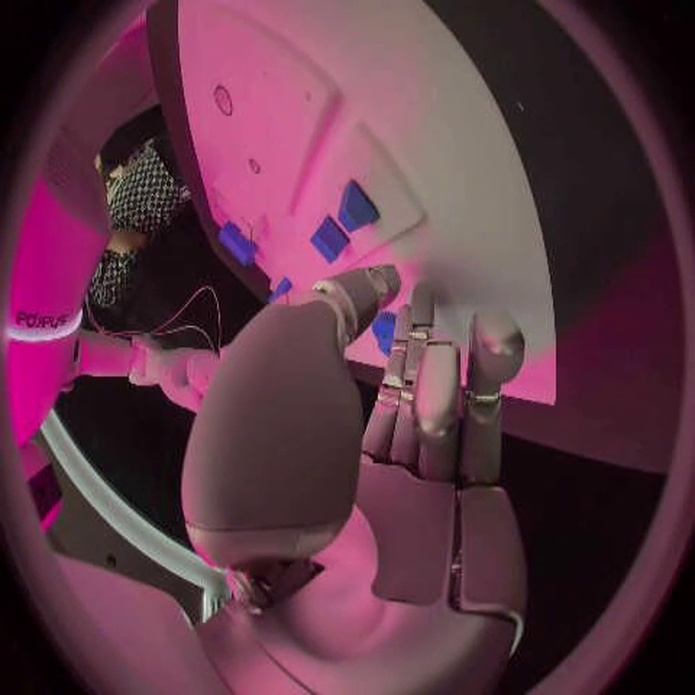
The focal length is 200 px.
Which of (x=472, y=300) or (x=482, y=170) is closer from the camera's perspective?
(x=482, y=170)

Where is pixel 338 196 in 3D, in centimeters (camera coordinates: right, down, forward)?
(-0.8, -7.7, 11.0)

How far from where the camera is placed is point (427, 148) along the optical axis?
6.6cm

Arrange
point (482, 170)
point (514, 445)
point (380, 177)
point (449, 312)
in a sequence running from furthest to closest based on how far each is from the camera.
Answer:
point (514, 445) → point (449, 312) → point (380, 177) → point (482, 170)

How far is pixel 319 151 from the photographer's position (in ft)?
0.310

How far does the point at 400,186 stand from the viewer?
0.084 meters

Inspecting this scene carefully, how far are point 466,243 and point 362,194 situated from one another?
0.061 meters

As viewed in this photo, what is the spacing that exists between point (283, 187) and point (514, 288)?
0.171 metres

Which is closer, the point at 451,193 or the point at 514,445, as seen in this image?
the point at 451,193

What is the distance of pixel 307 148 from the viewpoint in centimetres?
9.3

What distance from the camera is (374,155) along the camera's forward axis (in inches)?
3.06

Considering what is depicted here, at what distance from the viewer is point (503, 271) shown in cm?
8.4

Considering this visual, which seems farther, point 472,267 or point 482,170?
point 472,267

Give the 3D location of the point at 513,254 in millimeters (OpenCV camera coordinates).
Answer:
(81, -37, 74)

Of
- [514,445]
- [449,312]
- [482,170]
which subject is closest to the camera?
[482,170]

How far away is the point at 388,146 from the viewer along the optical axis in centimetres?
7.6

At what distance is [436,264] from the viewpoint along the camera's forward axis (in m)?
0.112

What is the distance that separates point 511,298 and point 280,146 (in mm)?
165

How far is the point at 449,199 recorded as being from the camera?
7.8 centimetres

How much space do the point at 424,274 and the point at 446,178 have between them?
0.188 feet

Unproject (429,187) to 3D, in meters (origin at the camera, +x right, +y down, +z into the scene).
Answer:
(0.039, -0.063, 0.080)

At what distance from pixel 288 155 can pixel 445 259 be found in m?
0.115

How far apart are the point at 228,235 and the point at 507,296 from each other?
1.125 ft
